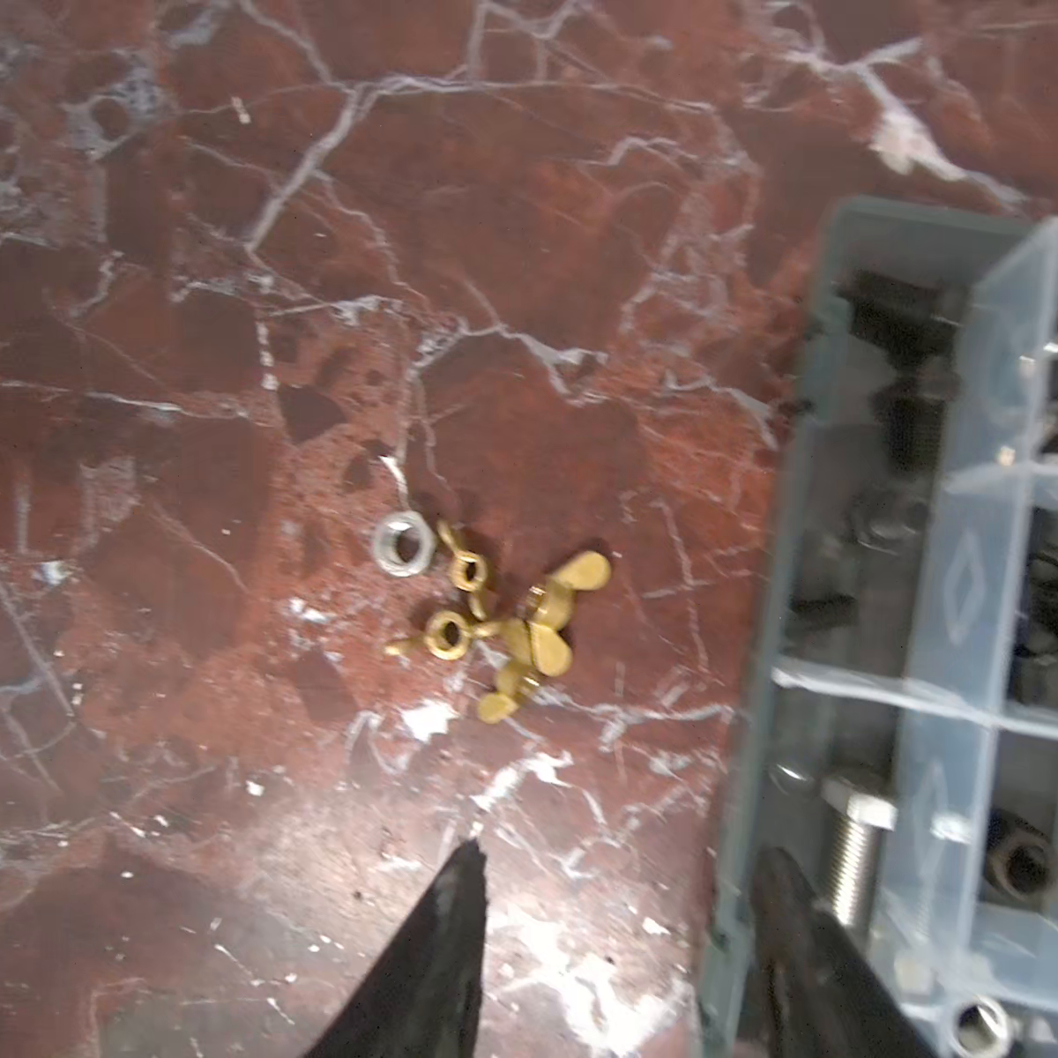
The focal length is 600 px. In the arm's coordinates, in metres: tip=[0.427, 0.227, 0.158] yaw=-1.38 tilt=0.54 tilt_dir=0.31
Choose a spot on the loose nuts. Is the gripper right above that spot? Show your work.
Loose nuts: at (484, 626)
Where the gripper would land: (633, 692)
Offset right in the picture ≈ -0.055 m
Offset up in the picture ≈ 0.027 m
Picture right, in the arm's axes = (cos(yaw), sin(yaw)) = (cos(-1.38), sin(-1.38)) = (0.190, -0.982)
Picture up, in the arm's axes = (-sin(yaw), cos(yaw)) = (0.982, 0.190)
Move = offset right * picture right + offset up * picture up = -0.055 * (0.190, -0.982) + 0.027 * (0.982, 0.190) = (0.016, 0.059) m
Target = tip + move = (0.427, 0.227) + (0.016, 0.059) = (0.443, 0.286) m
Distance to move = sqrt(0.016^2 + 0.059^2) = 0.061 m
Lined up (within 0.02 m)? 0.061 >= 0.02, so no
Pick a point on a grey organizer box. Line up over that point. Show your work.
Grey organizer box: at (791, 512)
Where the gripper would land: (633, 692)
Offset right in the picture ≈ 0.053 m
Offset up in the picture ≈ 0.063 m
Picture right, in the arm's axes = (cos(yaw), sin(yaw)) = (cos(-1.38), sin(-1.38)) = (0.190, -0.982)
Picture up, in the arm's axes = (-sin(yaw), cos(yaw)) = (0.982, 0.190)
Move = offset right * picture right + offset up * picture up = 0.053 * (0.190, -0.982) + 0.063 * (0.982, 0.190) = (0.072, -0.040) m
Target = tip + move = (0.427, 0.227) + (0.072, -0.040) = (0.499, 0.187) m
Distance to move = sqrt(0.072^2 + (-0.040)^2) = 0.082 m
Lined up before moving (within 0.02 m)? 0.082 >= 0.02, so no
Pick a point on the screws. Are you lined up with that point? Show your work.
Screws: at (855, 852)
Where the gripper would land: (633, 692)
Offset right in the picture ≈ 0.081 m
Offset up in the picture ≈ -0.050 m
Picture right, in the arm's axes = (cos(yaw), sin(yaw)) = (cos(-1.38), sin(-1.38)) = (0.190, -0.982)
Picture up, in the arm's axes = (-sin(yaw), cos(yaw)) = (0.982, 0.190)
Move = offset right * picture right + offset up * picture up = 0.081 * (0.190, -0.982) + (-0.050) * (0.982, 0.190) = (-0.034, -0.089) m
Target = tip + move = (0.427, 0.227) + (-0.034, -0.089) = (0.393, 0.138) m
Distance to move = sqrt((-0.034)^2 + (-0.089)^2) = 0.095 m
Lined up (within 0.02 m)? 0.095 >= 0.02, so no
